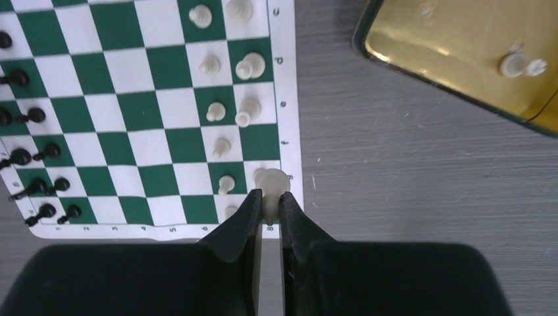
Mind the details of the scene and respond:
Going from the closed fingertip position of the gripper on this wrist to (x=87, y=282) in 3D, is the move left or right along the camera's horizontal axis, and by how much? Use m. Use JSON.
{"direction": "left", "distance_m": 0.018}

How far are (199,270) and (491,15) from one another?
0.904 feet

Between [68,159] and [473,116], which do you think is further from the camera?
[68,159]

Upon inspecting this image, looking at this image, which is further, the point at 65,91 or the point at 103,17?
the point at 65,91

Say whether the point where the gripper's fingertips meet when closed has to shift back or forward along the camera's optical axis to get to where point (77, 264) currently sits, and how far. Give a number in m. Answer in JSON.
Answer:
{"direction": "back", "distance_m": 0.117}

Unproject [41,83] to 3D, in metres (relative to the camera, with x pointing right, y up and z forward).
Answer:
(-0.224, 0.074, 0.269)

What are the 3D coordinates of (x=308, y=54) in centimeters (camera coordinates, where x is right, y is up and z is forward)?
(2.8, 8.9, 23.7)

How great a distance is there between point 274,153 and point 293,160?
0.064 ft

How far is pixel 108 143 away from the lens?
0.287m

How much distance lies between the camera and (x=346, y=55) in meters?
0.235

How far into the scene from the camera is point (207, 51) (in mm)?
243

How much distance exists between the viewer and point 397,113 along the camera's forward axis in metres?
0.249

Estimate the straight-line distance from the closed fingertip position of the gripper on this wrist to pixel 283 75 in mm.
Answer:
133

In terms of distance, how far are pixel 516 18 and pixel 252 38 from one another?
20.1cm

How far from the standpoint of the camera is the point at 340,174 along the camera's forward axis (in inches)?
10.96

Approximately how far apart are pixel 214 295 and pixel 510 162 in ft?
1.030

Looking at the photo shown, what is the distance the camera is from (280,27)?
23.0 centimetres

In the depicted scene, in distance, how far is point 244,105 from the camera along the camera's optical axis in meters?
0.253

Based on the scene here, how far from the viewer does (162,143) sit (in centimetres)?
28.2

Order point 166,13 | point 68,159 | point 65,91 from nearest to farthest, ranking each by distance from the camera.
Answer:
point 166,13
point 65,91
point 68,159

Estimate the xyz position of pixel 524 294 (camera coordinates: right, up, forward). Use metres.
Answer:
(0.280, -0.150, 0.317)

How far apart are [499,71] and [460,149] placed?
7.0 centimetres

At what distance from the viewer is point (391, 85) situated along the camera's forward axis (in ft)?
0.788

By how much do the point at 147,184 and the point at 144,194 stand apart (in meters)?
0.014

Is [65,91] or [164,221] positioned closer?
[65,91]

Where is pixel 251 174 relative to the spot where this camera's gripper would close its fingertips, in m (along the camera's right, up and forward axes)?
(-0.021, 0.005, 0.137)

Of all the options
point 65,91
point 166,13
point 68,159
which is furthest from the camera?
point 68,159
